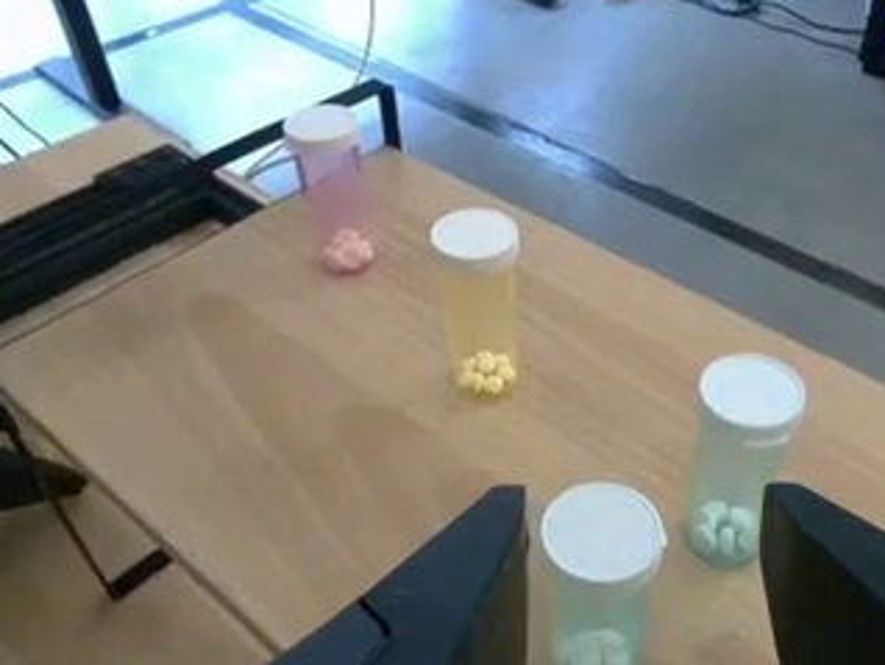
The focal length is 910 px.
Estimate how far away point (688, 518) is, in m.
0.264
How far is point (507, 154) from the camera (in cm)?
227.9
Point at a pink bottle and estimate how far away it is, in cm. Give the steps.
Pixel: (324, 126)
Opposite edges: (318, 106), (341, 274)
Apparent size = √((341 - 318)² + (274 - 106)²) = 170 px
Real size ≈ 6.5 cm
Depth = focal length × real size / apparent size = 910 × 6.5 / 170 = 34.8 cm
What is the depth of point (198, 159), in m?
0.651
